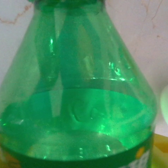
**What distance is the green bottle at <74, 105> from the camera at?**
3.8 inches

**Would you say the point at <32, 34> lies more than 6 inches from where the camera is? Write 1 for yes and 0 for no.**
0

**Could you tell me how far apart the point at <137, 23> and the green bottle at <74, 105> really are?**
2.7 inches

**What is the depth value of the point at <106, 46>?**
3.7 inches

